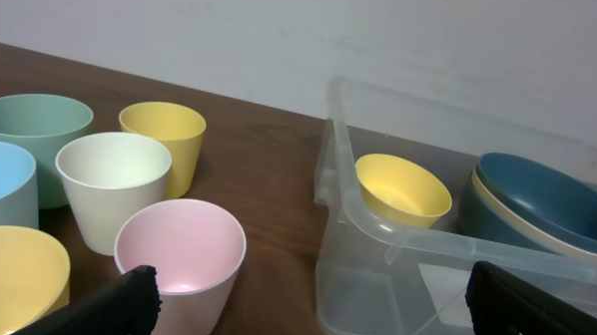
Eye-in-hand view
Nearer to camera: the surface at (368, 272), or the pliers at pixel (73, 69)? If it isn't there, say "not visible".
not visible
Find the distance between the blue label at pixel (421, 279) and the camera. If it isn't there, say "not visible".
not visible
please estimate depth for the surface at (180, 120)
0.347 m
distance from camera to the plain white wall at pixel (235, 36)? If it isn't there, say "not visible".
0.542 m
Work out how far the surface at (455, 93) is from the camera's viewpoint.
0.581 m
